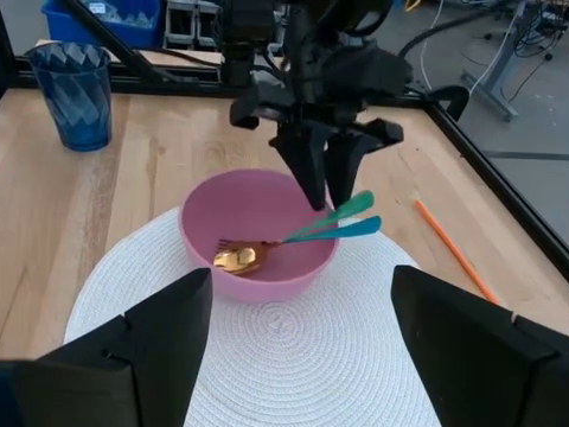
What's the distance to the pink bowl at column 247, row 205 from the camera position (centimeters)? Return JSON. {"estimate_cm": 42}
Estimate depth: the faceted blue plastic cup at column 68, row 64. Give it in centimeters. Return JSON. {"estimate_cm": 48}
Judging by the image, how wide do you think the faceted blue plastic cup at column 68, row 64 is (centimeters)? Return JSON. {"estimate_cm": 8}
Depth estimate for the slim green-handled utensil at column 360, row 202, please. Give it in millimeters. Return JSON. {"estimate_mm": 363}
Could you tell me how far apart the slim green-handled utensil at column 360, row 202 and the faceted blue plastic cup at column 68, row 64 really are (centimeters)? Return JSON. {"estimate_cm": 40}
